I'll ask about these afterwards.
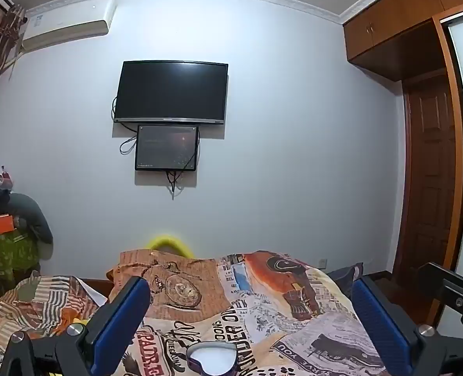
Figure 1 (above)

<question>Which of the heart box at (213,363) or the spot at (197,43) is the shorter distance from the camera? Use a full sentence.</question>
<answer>The heart box at (213,363) and the spot at (197,43) differ in depth, and the closer of them is the heart box at (213,363).</answer>
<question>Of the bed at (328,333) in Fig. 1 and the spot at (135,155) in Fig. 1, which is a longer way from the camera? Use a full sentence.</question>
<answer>Comparing the bed at (328,333) in Fig. 1 with the spot at (135,155) in Fig. 1, the object at greater depth is the spot at (135,155) in Fig. 1.</answer>
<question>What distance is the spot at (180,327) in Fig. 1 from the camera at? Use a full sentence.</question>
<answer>The camera sees the spot at (180,327) in Fig. 1 at a depth of 0.58 m.</answer>
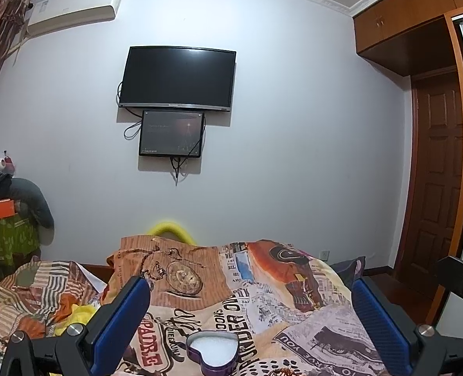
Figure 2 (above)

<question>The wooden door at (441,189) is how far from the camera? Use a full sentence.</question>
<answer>The distance between the camera and the wooden door at (441,189) comes out to 1.41 m.</answer>
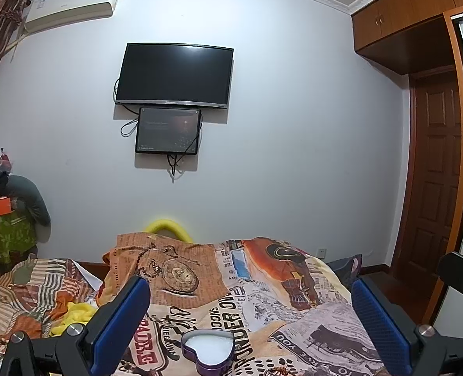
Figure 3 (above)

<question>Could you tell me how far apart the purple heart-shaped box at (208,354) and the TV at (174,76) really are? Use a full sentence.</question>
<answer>The segment joining the purple heart-shaped box at (208,354) and the TV at (174,76) has a length of 1.49 m.</answer>
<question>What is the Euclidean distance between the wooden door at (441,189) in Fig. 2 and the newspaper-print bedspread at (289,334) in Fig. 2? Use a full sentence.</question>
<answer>Taking depth into account, the wooden door at (441,189) in Fig. 2 and the newspaper-print bedspread at (289,334) in Fig. 2 are 1.93 m apart.</answer>
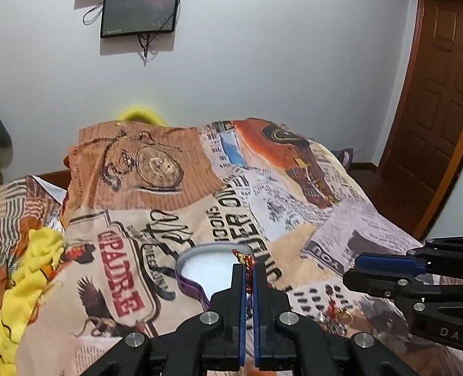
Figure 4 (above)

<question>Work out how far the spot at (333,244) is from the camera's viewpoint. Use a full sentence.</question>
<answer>The distance between the lens and the spot at (333,244) is 0.32 m.</answer>
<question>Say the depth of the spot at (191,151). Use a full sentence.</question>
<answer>The range from the camera to the spot at (191,151) is 0.71 m.</answer>
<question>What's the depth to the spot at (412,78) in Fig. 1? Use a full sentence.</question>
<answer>From where the picture was taken, the spot at (412,78) in Fig. 1 is about 1.64 m away.</answer>
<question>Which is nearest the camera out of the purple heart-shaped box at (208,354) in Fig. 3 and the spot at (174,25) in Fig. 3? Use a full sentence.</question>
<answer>Between the purple heart-shaped box at (208,354) in Fig. 3 and the spot at (174,25) in Fig. 3, the one that comes first in depth is the purple heart-shaped box at (208,354) in Fig. 3.</answer>
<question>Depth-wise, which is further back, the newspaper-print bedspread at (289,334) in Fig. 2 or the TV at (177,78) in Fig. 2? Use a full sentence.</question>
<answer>As for the newspaper-print bedspread at (289,334) in Fig. 2 and the TV at (177,78) in Fig. 2, the farther away is the TV.</answer>
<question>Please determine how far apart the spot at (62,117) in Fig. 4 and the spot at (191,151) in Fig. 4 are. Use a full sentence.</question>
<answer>The spot at (191,151) in Fig. 4 lies at a distance from the spot at (62,117) in Fig. 4 of about 1.01 m.</answer>
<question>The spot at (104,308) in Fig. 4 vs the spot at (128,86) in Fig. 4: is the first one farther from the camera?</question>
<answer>no</answer>
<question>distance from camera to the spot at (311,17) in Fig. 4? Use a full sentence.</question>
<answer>The camera is separated from the spot at (311,17) in Fig. 4 by 1.22 m.</answer>
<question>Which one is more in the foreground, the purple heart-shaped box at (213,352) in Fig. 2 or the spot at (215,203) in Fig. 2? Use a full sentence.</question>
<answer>Between the purple heart-shaped box at (213,352) in Fig. 2 and the spot at (215,203) in Fig. 2, the one more in the foreground is the purple heart-shaped box at (213,352) in Fig. 2.</answer>
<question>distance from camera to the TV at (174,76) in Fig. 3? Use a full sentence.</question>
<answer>Measured from the camera, the TV at (174,76) in Fig. 3 is 1.39 m away.</answer>
